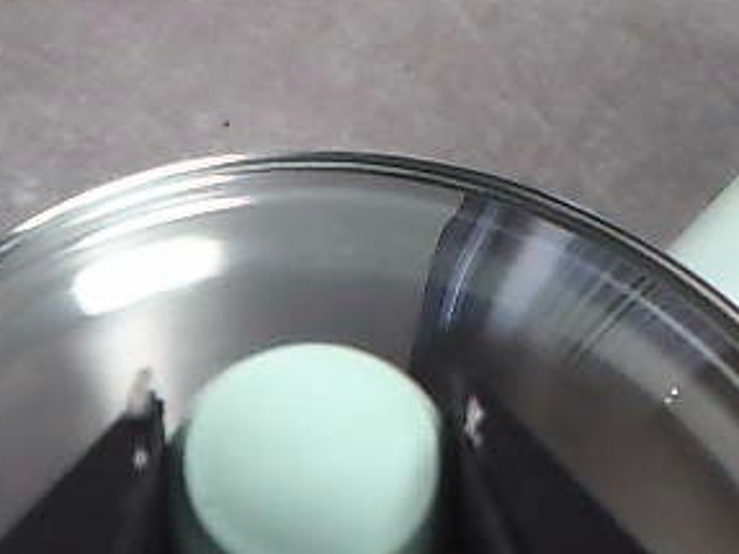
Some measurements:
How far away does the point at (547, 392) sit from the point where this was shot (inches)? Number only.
7.4
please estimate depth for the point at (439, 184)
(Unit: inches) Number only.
7.9
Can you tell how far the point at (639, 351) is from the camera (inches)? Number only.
7.4
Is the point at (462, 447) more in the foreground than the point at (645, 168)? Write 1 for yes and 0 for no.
1
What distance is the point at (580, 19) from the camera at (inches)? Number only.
17.4
